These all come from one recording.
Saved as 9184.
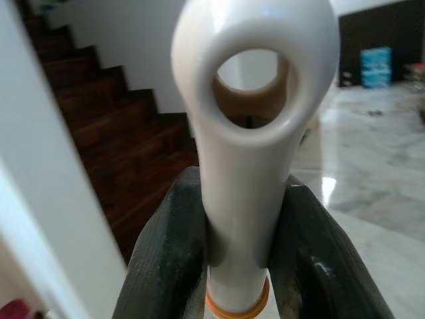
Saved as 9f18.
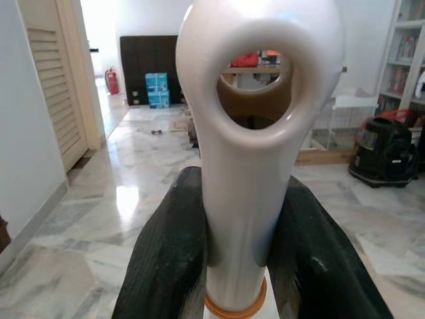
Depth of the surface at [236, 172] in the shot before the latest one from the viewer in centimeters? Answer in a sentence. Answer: The z-distance from the camera to the surface at [236, 172] in the shot before the latest one is 5.7 centimetres.
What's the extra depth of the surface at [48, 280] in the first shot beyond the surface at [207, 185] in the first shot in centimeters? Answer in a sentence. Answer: The camera's distance to the surface at [48, 280] in the first shot is greater than its distance to the surface at [207, 185] in the first shot by 71.0 centimetres.
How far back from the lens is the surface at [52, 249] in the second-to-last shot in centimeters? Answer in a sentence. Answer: The surface at [52, 249] in the second-to-last shot is at a depth of 61.8 centimetres.
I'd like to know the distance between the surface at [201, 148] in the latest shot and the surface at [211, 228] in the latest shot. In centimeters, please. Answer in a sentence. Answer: Going straight from the surface at [201, 148] in the latest shot to the surface at [211, 228] in the latest shot covers 2.3 centimetres.
